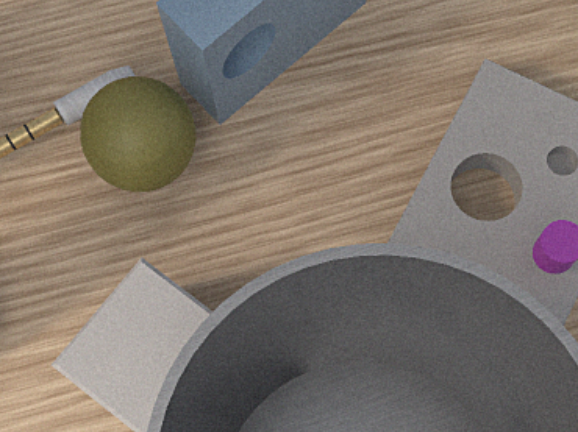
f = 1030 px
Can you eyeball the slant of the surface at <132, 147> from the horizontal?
35 deg
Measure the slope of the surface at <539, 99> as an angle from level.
0 deg
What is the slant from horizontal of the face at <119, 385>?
0 deg
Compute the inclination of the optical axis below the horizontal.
72 deg
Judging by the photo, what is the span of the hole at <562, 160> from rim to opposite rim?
1 cm
